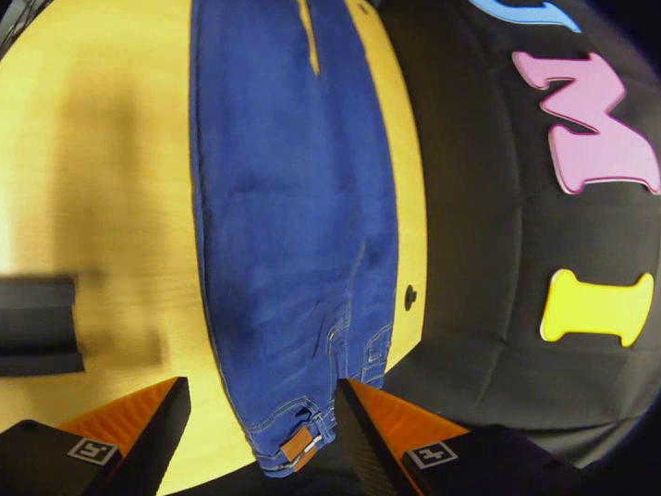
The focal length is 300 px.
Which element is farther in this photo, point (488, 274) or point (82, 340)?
point (488, 274)

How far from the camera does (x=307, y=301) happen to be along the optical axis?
263 millimetres

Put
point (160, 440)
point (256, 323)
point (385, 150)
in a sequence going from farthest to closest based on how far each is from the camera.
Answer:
point (385, 150)
point (256, 323)
point (160, 440)

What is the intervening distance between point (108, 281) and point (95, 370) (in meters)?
0.06

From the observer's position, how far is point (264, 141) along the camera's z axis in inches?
8.74

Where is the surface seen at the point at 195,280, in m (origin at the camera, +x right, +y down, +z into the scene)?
(-0.086, 0.024, 0.175)

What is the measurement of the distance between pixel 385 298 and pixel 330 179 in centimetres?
23.4

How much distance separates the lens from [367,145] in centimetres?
41.7

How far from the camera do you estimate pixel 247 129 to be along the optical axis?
20.7cm

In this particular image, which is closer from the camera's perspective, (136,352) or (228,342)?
(136,352)

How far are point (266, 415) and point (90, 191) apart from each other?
0.23 m

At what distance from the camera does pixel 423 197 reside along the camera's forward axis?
68.8 cm

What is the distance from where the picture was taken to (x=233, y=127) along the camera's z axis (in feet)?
0.64

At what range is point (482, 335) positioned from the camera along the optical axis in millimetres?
590

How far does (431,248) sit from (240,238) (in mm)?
577

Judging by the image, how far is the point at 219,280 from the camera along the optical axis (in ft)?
0.60

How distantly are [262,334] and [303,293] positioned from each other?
60 millimetres

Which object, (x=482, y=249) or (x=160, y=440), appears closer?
(x=160, y=440)

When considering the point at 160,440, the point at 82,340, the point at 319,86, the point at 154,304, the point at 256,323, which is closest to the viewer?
the point at 160,440

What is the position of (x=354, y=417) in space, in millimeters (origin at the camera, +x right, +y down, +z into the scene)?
(14, 78, 104)

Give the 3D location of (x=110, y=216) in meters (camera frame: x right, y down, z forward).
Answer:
(-0.119, -0.021, 0.128)

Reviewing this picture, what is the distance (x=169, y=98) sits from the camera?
0.16 metres

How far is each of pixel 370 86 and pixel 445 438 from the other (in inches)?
22.59
